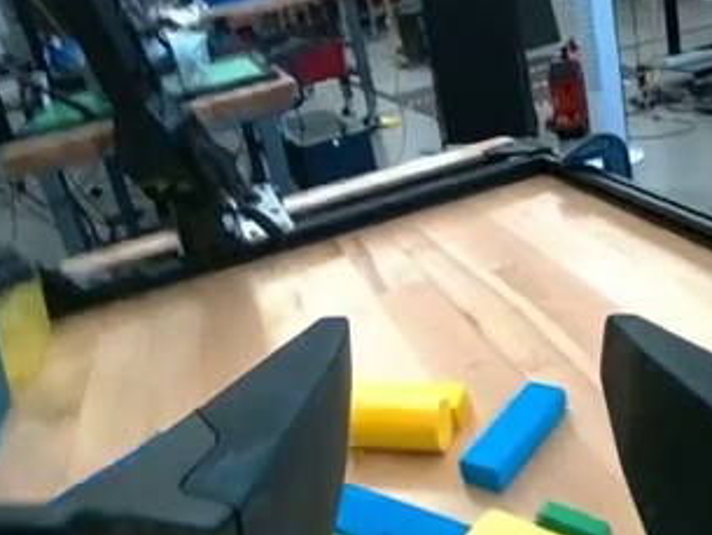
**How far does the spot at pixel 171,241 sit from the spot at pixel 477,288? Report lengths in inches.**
~15.4 inches

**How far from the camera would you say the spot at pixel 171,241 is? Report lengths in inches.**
~33.4 inches

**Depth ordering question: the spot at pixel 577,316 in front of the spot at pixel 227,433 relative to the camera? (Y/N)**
N

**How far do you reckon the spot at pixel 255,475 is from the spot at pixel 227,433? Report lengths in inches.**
~0.3 inches

